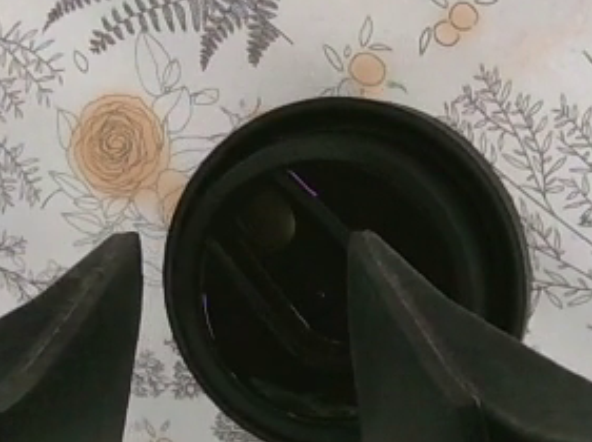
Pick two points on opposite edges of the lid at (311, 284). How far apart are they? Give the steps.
True span ≈ 8.5 cm
Edge pixels: (195, 377), (479, 152)
Span in pixels = √((479 − 195)² + (377 − 152)²) = 362 px
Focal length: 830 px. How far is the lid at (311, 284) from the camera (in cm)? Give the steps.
Depth = focal length × true span ÷ span in pixels = 830 × 8.5 ÷ 362 = 19.5 cm
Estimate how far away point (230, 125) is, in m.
0.303
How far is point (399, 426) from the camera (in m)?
0.098
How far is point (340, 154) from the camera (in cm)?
18.2
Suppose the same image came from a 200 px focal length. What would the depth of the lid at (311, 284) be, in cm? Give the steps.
Depth = focal length × true span ÷ span in pixels = 200 × 8.5 ÷ 362 = 4.7 cm
